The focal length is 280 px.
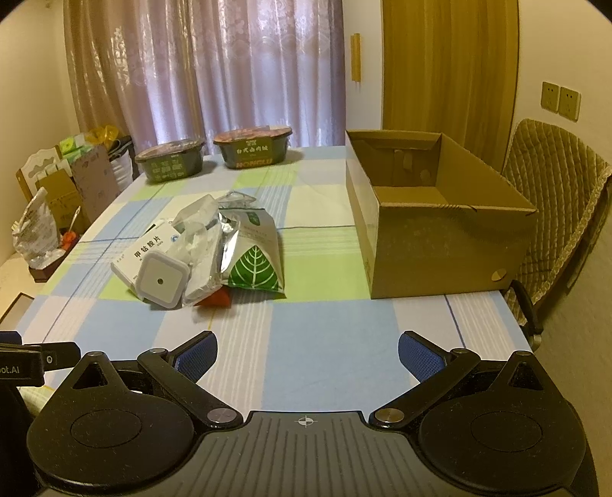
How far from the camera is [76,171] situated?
939mm

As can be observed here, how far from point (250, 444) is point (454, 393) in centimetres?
5.6

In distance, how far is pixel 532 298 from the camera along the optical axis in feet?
2.048

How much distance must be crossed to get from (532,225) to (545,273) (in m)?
0.489

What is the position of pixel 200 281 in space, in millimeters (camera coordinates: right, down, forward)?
(-123, 19, 322)

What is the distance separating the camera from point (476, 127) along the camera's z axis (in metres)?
0.760

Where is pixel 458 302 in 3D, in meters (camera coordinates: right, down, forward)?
(0.197, 0.049, 0.329)

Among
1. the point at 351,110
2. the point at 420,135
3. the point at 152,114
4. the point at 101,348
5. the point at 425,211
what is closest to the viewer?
the point at 425,211

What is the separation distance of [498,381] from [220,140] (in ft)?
2.435

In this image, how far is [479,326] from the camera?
0.297 m

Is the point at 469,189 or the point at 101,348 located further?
the point at 469,189

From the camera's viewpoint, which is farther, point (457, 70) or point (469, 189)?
point (457, 70)

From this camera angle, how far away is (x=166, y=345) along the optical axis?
30.3 centimetres

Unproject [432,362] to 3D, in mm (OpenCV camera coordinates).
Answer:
(48, 36, 95)

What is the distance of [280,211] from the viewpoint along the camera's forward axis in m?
0.531

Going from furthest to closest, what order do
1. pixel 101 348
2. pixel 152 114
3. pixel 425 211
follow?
1. pixel 152 114
2. pixel 101 348
3. pixel 425 211

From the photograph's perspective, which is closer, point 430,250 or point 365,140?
point 430,250

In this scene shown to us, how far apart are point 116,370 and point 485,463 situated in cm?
10.2

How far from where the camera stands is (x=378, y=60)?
27.13 inches

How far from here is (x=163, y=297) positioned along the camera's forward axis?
1.107 feet

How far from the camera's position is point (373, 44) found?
2.286 feet

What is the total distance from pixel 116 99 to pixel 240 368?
195.6 centimetres

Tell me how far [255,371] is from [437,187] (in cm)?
53.8
